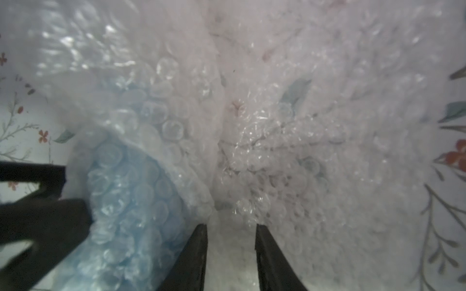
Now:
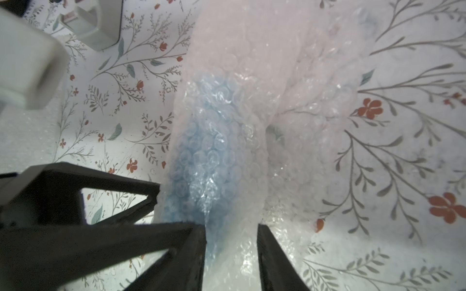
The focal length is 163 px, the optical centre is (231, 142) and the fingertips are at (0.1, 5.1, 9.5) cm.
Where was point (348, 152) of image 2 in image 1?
[424, 215]
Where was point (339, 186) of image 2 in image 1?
[401, 260]
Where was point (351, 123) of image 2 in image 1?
[433, 172]
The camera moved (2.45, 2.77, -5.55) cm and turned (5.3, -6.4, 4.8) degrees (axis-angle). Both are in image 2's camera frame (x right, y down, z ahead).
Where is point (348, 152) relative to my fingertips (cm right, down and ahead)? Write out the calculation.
Same point in image 1: (424, 215)
Lens distortion: small
Without the rotation = (424, 215) rotated by (-5.3, 6.4, -4.8) degrees = (494, 227)
Disparity in x = 494 − 348 = 146 px
Pixels from centre = 494 − 231 = 263 px
Depth = (focal length × move right − pixels from centre × move ahead) / disparity = (163 × 2.45 − 263 × (-5.55)) / 146 = (399.35 − (-1459.65)) / 146 = 1859 / 146 = 12.7 cm
Right of the camera = (x − centre x) × depth / focal length = (348 − 231) × 12.7 / 163 = 9.1 cm
Down from the camera = (y − centre y) × depth / focal length = (152 − 142) × 12.7 / 163 = 0.8 cm
Offset = (right, down, depth) − fingertips = (9.1, 0.8, 12.7) − (0.1, 5.1, 9.5) = (9.0, -4.3, 3.2) cm
Is that point where the fingertips would close? no
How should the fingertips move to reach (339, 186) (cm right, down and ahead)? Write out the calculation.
Same point in image 1: (401, 260)
Lens distortion: small
Without the rotation = (401, 260) rotated by (-5.3, 6.4, -4.8) degrees = (474, 286)
Disparity in x = 474 − 339 = 135 px
Pixels from centre = 474 − 231 = 243 px
Depth = (focal length × move right − pixels from centre × move ahead) / disparity = (163 × 2.45 − 243 × (-5.55)) / 135 = (399.35 − (-1348.65)) / 135 = 1748 / 135 = 12.9 cm
Right of the camera ≈ 8.6 cm
Down from the camera ≈ 3.2 cm
Offset = (right, down, depth) − fingertips = (8.6, 3.2, 12.9) − (0.1, 5.1, 9.5) = (8.5, -1.9, 3.4) cm
Is that point where the fingertips would close? no
